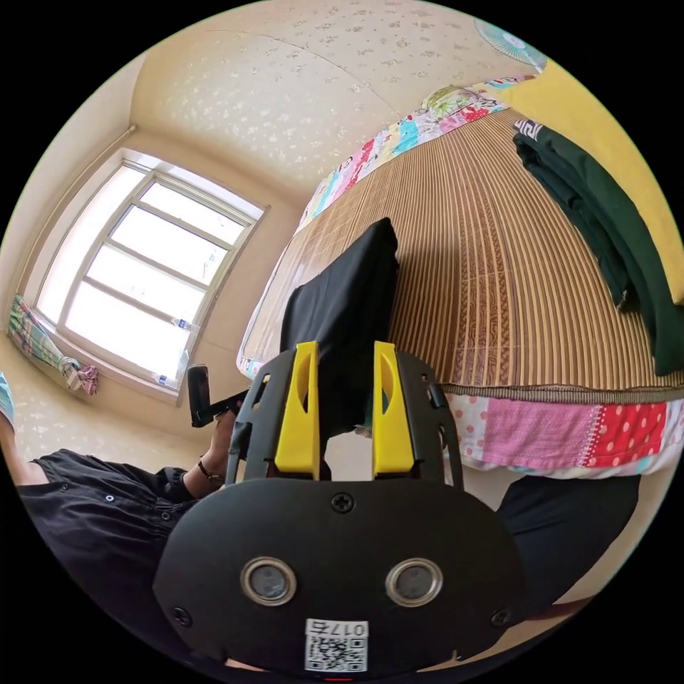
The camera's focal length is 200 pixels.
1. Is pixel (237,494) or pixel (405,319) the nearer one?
pixel (237,494)
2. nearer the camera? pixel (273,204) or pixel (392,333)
pixel (392,333)
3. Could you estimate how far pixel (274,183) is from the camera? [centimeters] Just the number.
143
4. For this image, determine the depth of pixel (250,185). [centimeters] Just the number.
141
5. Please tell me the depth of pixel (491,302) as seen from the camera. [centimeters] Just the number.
18
